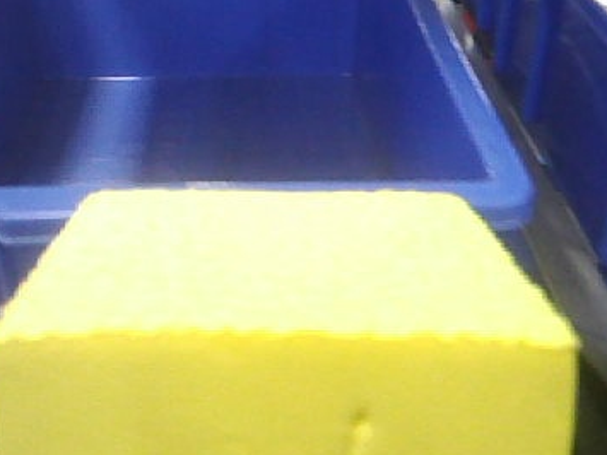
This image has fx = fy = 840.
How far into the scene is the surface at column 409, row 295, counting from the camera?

82 millimetres

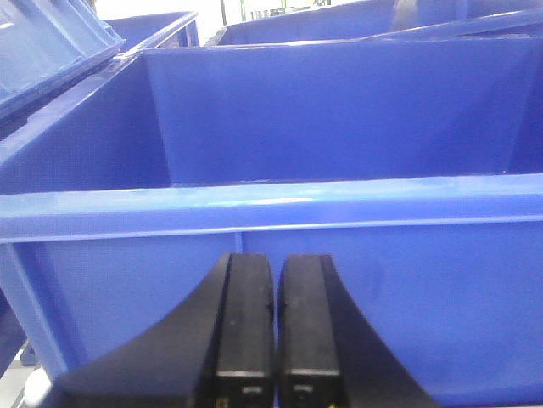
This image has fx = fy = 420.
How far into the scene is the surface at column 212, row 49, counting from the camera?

486 millimetres

